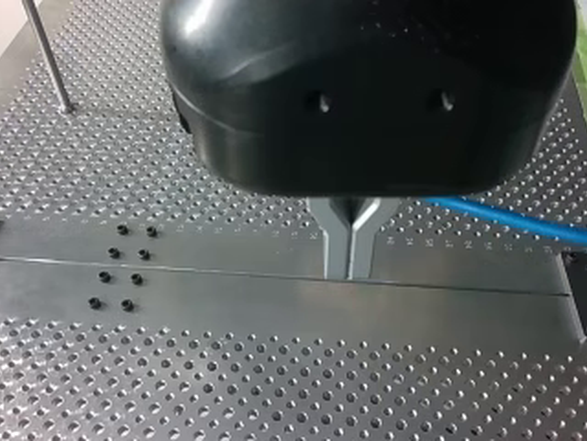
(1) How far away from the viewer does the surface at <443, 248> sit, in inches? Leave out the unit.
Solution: 22.3
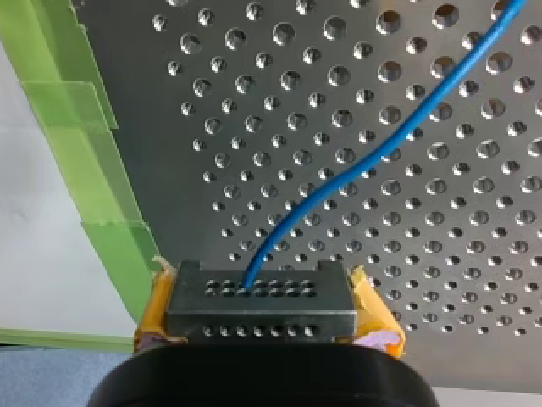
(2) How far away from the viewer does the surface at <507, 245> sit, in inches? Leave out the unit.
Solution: 10.3
